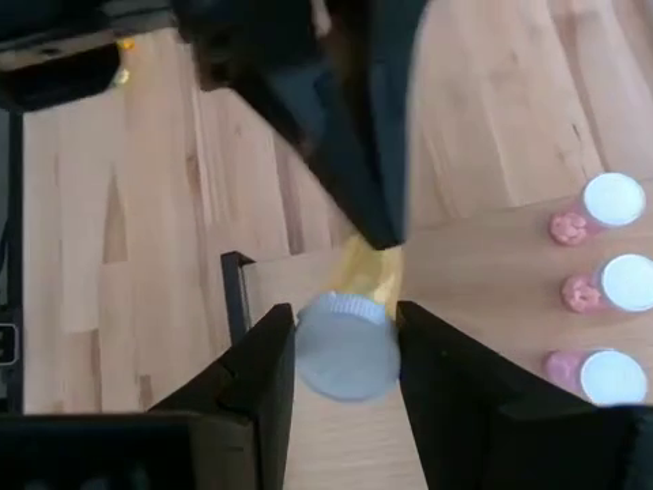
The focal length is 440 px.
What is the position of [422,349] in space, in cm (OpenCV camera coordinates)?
(1.8, 2.0, 8.4)

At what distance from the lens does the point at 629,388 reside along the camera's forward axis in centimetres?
19.9

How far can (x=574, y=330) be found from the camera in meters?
0.26

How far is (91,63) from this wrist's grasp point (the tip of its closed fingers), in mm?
106

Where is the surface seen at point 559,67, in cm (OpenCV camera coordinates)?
(23.4, -17.9, 45.1)

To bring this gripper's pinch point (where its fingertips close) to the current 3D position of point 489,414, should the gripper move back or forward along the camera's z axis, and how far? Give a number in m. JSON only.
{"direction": "back", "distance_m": 0.049}

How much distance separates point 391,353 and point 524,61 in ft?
1.50

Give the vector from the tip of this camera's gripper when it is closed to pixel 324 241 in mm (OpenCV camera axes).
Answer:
(-8, -22, 340)

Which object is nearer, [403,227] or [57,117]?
[403,227]

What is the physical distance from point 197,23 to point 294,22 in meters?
0.02

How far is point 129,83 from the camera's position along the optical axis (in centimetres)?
52.5

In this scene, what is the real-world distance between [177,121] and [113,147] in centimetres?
8.4

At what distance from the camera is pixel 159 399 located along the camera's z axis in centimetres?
44.0

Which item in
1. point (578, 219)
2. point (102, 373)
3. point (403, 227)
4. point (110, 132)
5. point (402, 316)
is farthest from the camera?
point (110, 132)

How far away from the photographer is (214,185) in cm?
48.0

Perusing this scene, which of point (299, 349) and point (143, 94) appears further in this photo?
point (143, 94)

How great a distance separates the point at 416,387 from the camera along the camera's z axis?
0.287 feet

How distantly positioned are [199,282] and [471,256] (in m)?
0.29

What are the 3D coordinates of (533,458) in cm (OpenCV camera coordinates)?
(2.4, 2.4, 5.1)

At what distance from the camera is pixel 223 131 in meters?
0.49

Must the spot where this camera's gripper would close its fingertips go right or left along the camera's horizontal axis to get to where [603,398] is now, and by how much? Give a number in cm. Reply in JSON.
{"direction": "right", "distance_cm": 11.7}

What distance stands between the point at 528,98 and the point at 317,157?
1.317 ft

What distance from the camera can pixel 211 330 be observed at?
0.45 meters

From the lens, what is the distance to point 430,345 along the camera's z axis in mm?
81

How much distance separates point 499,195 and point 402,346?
376 mm

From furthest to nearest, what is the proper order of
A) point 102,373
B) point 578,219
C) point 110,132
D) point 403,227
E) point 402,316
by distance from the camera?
point 110,132 → point 102,373 → point 578,219 → point 403,227 → point 402,316

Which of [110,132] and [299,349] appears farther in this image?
[110,132]
